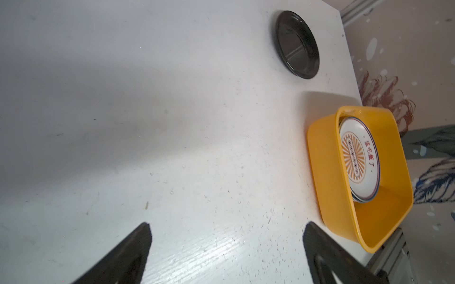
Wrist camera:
**Image-space vertical direction of the white sunburst plate located at <357, 142> relative to the yellow plastic bin located at <367, 222>: up or down?**
up

**The white sunburst plate located at <357, 142> to the left of the fingertips?**
no

**Left or right: which lateral move takes the gripper away from the yellow plastic bin located at <367, 222>?**
left

**i'm wondering: would 60 cm forward leave the fingertips short of the white sunburst plate located at <357, 142>?**
no

